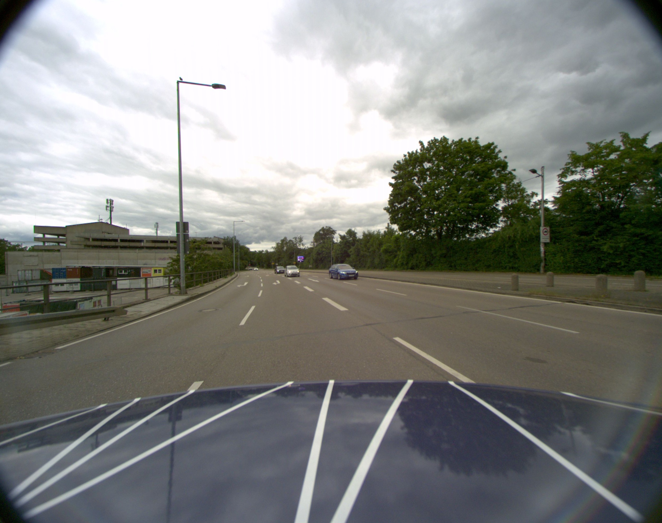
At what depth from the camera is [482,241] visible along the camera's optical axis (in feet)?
74.0

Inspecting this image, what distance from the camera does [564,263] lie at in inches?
679

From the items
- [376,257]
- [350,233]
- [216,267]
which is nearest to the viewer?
[216,267]

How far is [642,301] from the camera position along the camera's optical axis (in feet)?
23.5

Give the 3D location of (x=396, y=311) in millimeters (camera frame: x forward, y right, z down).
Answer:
(7640, 2110, 1543)

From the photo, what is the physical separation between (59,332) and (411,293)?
1248cm

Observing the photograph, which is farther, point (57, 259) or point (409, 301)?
point (57, 259)

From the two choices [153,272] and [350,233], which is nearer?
[350,233]

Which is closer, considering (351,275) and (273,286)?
(273,286)

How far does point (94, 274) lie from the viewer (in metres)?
58.4

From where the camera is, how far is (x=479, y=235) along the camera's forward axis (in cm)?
2480

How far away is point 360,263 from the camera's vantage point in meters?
47.7

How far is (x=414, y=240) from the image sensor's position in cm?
3213

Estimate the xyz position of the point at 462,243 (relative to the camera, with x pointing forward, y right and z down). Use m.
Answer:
(28.10, 15.79, -2.51)

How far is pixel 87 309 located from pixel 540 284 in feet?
143

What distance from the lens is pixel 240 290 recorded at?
16.6m

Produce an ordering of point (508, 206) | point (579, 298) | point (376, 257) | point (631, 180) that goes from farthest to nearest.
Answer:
point (376, 257) → point (508, 206) → point (631, 180) → point (579, 298)

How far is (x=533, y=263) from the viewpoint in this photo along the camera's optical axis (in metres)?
19.0

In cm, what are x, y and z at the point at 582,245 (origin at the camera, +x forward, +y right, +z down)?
(1624, 1746, -132)

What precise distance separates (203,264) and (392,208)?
2385 cm

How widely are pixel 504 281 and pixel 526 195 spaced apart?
11.9m

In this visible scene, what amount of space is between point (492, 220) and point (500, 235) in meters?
2.64

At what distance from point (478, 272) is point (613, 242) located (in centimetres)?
951
